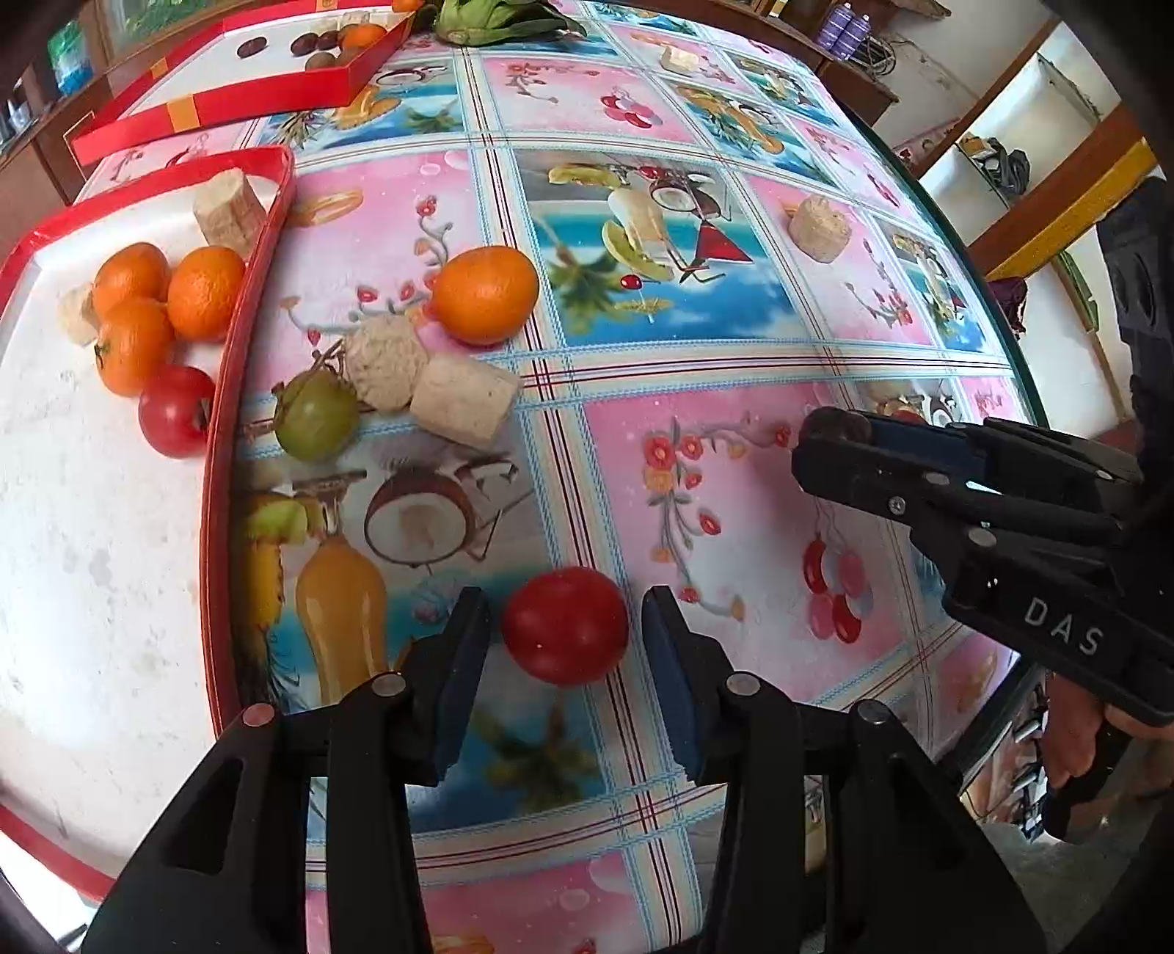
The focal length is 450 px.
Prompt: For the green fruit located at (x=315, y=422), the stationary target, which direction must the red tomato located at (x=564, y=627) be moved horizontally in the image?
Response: left

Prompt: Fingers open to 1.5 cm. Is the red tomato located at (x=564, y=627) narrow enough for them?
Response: no

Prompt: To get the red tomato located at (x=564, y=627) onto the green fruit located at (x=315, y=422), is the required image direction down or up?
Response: up

